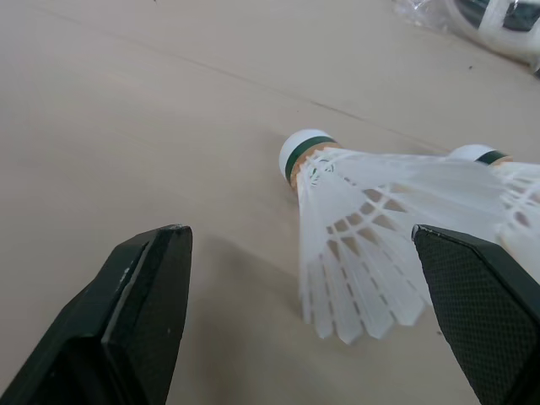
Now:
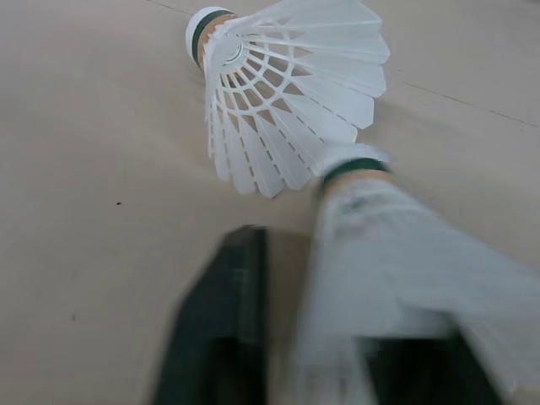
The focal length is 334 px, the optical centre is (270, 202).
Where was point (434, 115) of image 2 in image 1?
out of view
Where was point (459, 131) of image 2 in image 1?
out of view
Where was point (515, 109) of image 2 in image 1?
out of view
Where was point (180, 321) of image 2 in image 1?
on the gripper
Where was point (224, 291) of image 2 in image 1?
on the gripper
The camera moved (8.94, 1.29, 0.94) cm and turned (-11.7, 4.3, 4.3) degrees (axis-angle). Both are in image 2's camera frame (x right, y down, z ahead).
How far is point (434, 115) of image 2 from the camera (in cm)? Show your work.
Same point in image 1: out of view, so can't triangulate
Estimated depth ≈ 14.0 cm
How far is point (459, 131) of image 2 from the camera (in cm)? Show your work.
Same point in image 1: out of view, so can't triangulate
Estimated depth ≈ 13.6 cm
